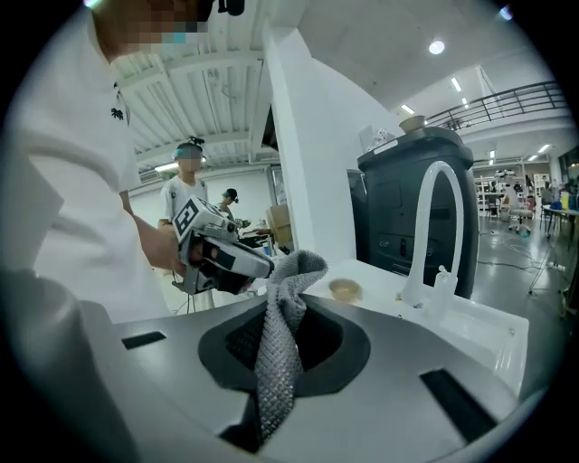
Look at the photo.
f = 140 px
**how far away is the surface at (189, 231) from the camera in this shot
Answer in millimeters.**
about 173 millimeters

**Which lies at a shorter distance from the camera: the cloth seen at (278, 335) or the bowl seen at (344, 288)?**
the cloth

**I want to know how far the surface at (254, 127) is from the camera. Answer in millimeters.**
about 1963 millimeters

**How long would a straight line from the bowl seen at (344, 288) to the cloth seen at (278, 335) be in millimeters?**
about 509 millimeters

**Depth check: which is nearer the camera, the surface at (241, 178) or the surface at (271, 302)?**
the surface at (271, 302)

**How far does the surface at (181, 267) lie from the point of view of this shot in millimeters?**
about 194 millimeters

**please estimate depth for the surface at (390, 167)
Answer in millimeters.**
about 522 millimeters

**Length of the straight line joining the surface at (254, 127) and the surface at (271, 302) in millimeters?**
about 2638 millimeters

